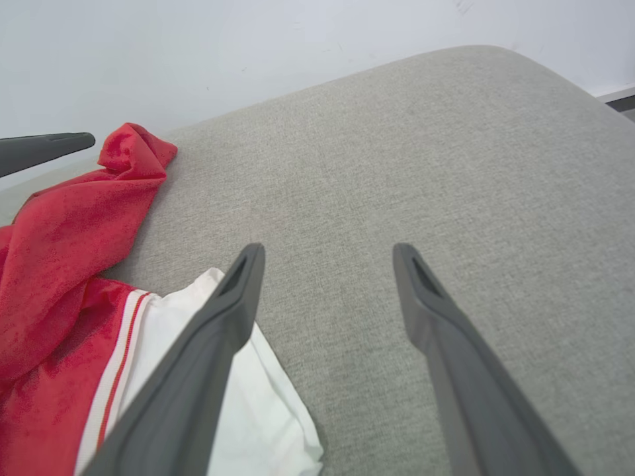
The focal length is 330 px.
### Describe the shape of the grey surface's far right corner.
Rounded

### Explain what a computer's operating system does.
It manages the computer's hardware and lets other programs run on it.

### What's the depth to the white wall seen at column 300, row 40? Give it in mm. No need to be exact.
The white wall seen at column 300, row 40 sits about 507 mm away.

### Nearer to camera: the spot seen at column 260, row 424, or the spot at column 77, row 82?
Looks like the spot seen at column 260, row 424.

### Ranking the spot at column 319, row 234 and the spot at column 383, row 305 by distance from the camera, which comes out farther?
That would be the spot at column 319, row 234.

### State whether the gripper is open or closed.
Open

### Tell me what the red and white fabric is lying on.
A grey surface

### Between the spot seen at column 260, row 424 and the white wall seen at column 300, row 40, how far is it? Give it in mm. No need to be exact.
approx 537 mm

